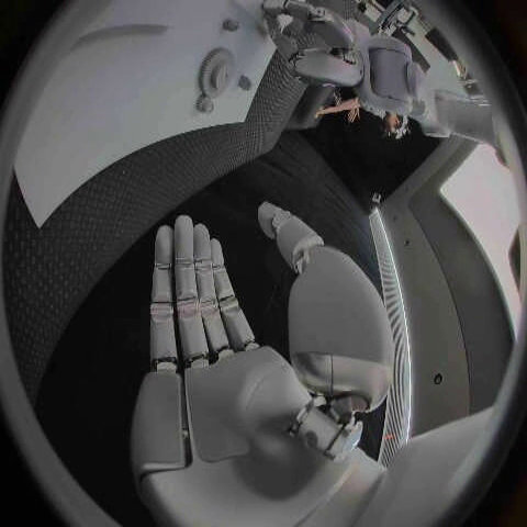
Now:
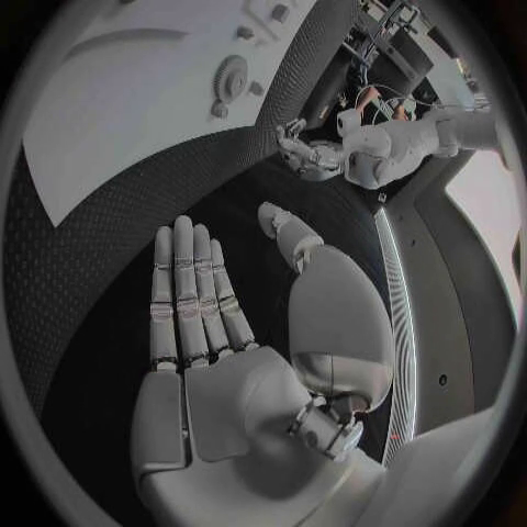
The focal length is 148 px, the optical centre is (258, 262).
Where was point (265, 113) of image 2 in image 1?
[256, 110]
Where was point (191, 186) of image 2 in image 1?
[179, 183]
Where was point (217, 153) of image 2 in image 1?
[206, 149]
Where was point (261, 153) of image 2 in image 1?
[253, 151]
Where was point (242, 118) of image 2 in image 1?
[230, 113]
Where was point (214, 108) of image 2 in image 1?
[199, 102]
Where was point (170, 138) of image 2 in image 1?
[154, 134]
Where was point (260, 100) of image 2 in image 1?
[250, 95]
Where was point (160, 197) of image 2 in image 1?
[146, 194]
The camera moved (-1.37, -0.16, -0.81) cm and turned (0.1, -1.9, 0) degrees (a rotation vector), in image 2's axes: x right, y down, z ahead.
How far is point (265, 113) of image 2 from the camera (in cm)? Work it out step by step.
In image 1: (256, 110)
Lens distortion: small
With the camera's turn undone = (256, 110) rotated by (-0.1, 1.9, 0) degrees = (261, 111)
Disparity in x = 261 - 265 = -4 px, too small to triangulate
Estimated depth ≈ 31.4 cm
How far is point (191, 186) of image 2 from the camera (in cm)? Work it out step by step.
In image 1: (179, 183)
Lens distortion: too large to triangulate
Estimated depth ≈ 26.2 cm
